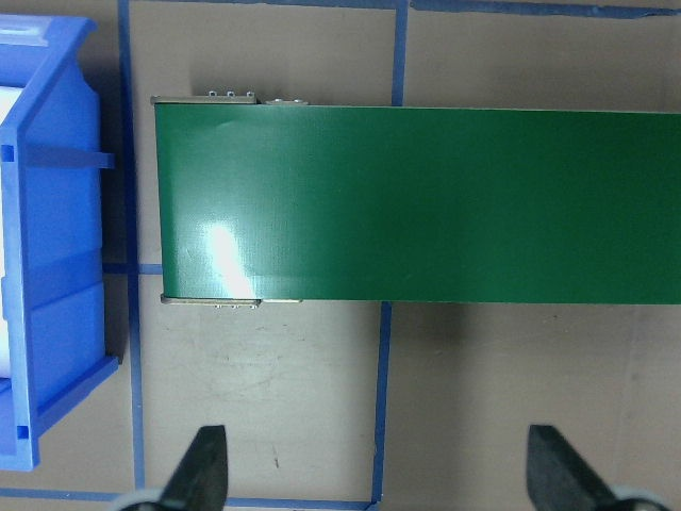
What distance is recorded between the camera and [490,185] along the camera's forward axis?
1.248ft

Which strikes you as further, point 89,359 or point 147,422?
point 147,422

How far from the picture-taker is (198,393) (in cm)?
48.2

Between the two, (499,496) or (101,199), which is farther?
(499,496)

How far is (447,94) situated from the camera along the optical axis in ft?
1.431

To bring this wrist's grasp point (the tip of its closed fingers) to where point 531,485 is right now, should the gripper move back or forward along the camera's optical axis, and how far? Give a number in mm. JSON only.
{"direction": "back", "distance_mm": 18}

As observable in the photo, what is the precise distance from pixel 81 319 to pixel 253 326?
14.7 cm

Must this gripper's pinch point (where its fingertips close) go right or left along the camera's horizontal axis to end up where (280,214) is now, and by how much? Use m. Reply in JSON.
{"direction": "left", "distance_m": 0.061}

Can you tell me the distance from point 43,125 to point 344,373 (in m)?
0.323

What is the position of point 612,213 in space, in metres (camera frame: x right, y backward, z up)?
(0.209, -0.384, 0.034)

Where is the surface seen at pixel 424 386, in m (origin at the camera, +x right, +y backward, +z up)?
(0.079, -0.481, -0.126)

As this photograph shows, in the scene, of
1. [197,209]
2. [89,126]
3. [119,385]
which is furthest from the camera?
[119,385]

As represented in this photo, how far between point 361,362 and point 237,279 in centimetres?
15.7

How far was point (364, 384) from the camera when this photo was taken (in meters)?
0.481

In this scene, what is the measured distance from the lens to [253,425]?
487 millimetres

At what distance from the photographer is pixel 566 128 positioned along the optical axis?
0.373 metres

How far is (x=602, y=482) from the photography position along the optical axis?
0.113m

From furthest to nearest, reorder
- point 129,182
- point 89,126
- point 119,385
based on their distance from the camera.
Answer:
point 119,385
point 129,182
point 89,126

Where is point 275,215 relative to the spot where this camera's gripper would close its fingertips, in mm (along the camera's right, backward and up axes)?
(-66, -224, 90)

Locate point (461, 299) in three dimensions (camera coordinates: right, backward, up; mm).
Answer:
(94, -393, -34)

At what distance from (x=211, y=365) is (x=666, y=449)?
0.461m

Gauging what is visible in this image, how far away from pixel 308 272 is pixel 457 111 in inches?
6.58

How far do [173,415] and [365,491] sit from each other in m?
0.206

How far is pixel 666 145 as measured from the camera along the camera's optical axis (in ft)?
1.230

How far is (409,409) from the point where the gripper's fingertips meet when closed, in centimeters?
34.1

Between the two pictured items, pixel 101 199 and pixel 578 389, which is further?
pixel 578 389

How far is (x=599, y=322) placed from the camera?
470 mm
